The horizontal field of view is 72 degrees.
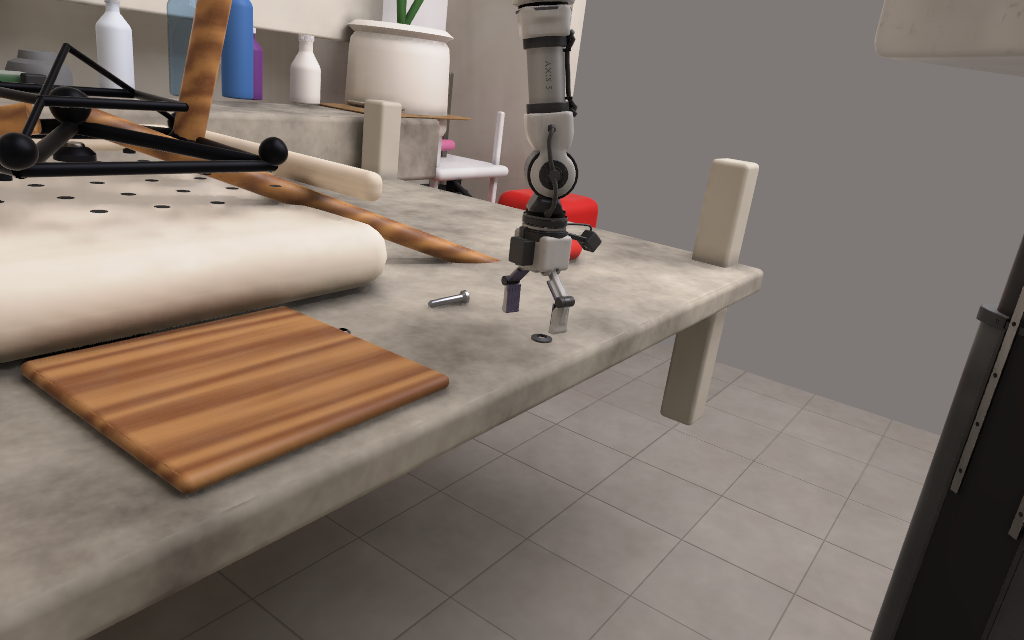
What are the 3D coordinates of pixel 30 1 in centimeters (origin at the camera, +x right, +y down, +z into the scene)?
(-142.5, -94.3, 210.0)

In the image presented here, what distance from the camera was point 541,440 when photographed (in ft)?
7.648

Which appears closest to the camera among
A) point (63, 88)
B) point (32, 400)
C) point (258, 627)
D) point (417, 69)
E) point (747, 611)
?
point (32, 400)

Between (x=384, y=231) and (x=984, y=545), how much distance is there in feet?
3.327

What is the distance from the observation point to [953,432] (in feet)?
2.739

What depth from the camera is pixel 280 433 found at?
67.6cm

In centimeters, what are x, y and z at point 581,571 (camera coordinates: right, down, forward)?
(16.9, 61.3, 172.8)

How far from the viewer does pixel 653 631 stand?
1.565m

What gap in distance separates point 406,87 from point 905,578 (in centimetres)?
221.6

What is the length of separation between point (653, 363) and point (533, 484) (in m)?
1.218

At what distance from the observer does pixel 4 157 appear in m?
0.820

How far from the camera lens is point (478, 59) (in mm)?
3374

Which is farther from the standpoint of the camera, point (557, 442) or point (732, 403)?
point (732, 403)

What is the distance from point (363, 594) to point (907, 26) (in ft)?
4.726

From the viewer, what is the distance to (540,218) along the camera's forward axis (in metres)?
0.968

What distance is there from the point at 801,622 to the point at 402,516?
0.998 meters

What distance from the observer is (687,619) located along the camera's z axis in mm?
1613

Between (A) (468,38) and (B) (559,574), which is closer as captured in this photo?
(B) (559,574)

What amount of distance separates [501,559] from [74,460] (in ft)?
4.115

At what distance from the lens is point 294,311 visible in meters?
0.994

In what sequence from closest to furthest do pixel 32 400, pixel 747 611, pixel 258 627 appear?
pixel 32 400 → pixel 258 627 → pixel 747 611

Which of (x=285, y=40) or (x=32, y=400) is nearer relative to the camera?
(x=32, y=400)

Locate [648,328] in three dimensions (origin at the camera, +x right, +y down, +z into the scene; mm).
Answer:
(232, 14, 1205)
